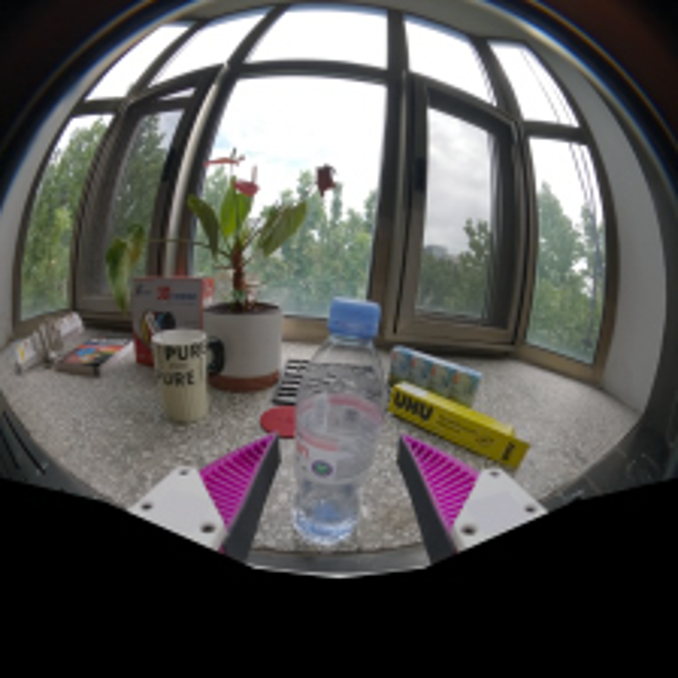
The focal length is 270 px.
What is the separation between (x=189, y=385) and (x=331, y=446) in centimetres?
27.7

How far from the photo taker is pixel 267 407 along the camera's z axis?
43.7 cm

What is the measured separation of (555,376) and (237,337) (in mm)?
1041

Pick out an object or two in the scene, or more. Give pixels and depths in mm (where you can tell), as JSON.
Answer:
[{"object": "speckled stone counter", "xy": [107, 425]}, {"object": "blue cap", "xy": [355, 316], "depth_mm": 153}, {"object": "yellow flat box", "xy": [461, 428], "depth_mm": 361}, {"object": "red flower", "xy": [240, 267], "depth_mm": 494}, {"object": "clear plastic water bottle", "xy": [337, 425]}]

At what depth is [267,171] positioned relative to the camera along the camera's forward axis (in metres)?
0.742

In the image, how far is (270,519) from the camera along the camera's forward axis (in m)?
0.211

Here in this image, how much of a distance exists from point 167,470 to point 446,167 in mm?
1141

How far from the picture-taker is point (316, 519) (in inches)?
7.01

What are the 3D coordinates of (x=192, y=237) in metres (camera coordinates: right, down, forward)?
(-0.501, -0.342, 0.753)

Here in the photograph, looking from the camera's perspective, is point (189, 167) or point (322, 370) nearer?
point (322, 370)

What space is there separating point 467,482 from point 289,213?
0.552 meters

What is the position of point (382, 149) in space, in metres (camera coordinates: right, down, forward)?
(0.150, -0.651, 0.736)

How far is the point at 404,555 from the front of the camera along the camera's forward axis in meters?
0.177

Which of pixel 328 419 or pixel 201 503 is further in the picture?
pixel 328 419

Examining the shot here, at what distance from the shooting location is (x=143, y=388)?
41.0 centimetres

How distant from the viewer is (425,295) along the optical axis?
90.5cm

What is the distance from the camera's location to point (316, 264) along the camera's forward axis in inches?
33.66

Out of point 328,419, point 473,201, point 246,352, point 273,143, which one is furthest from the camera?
point 473,201
